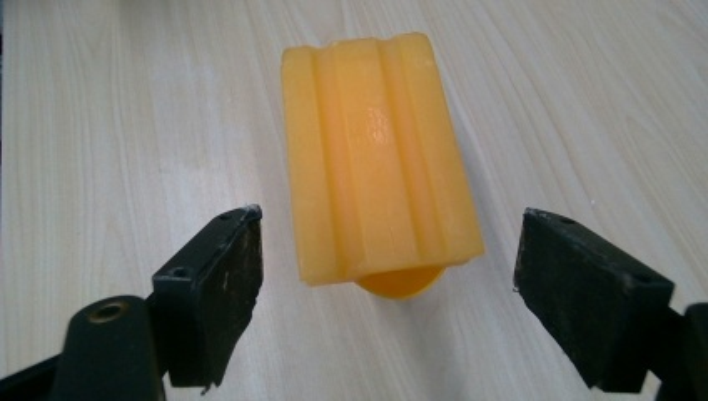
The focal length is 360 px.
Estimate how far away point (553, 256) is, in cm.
8.4
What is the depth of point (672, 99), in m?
0.252
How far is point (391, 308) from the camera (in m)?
0.211
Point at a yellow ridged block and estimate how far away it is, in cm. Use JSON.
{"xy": [384, 218], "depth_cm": 13.9}
